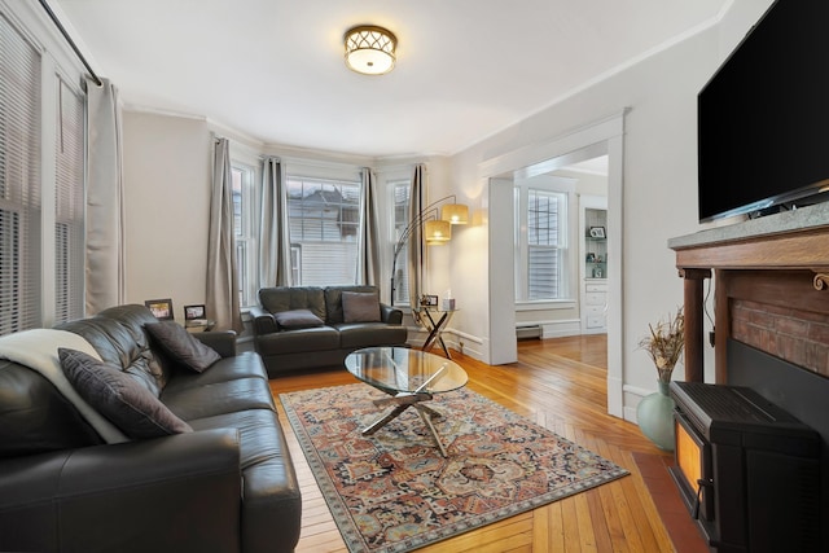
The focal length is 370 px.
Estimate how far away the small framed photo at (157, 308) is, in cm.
360.9
